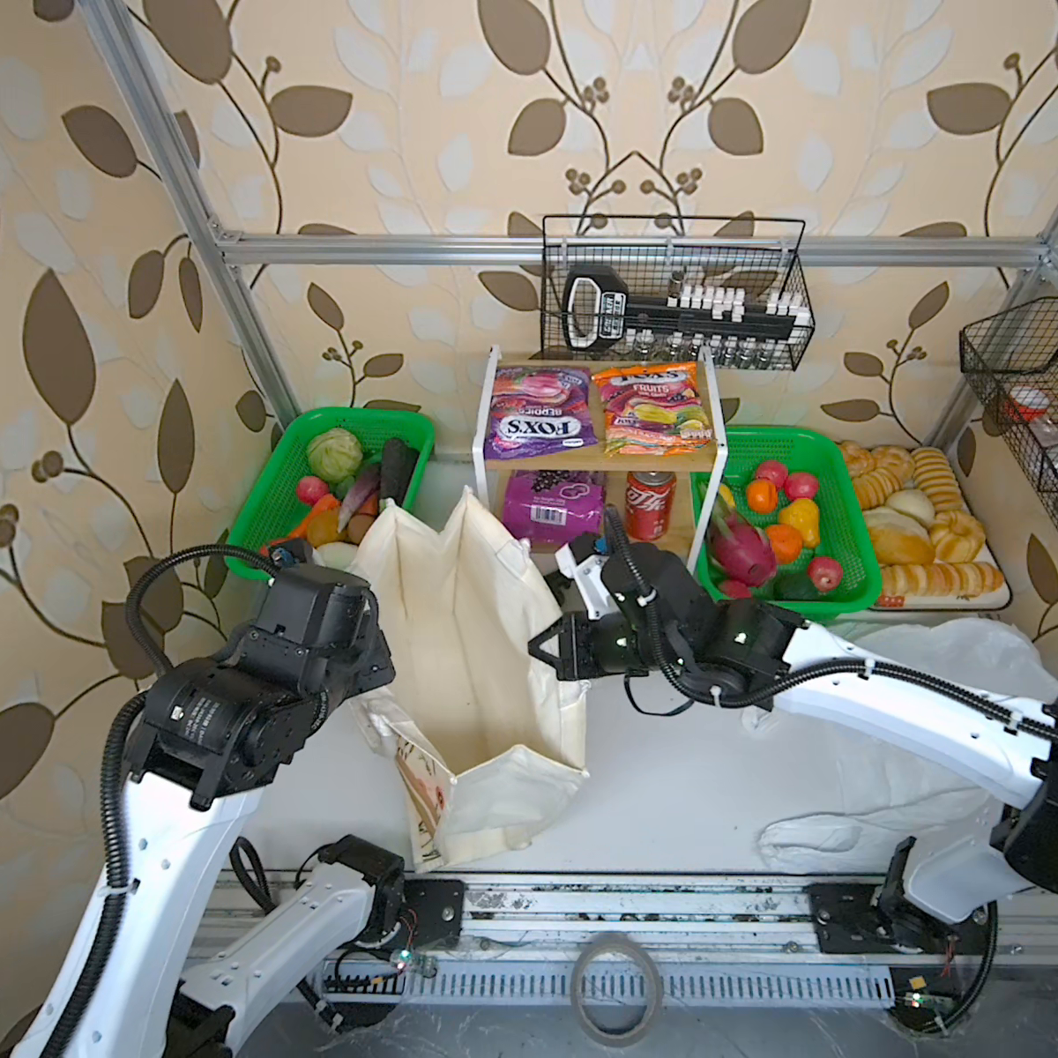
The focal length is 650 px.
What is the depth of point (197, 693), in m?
0.392
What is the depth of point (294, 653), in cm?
43.9
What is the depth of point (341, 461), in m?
1.125
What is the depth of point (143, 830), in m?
0.375
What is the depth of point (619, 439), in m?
0.751
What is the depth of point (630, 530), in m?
0.886
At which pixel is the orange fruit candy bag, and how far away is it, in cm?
(643, 414), 77.0 cm
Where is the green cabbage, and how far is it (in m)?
(335, 455), 1.122 m
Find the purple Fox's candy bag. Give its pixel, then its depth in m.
(527, 416), 0.781 m
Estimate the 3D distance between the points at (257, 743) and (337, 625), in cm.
9.9
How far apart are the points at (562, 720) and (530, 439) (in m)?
0.318
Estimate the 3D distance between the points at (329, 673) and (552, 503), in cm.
42.7
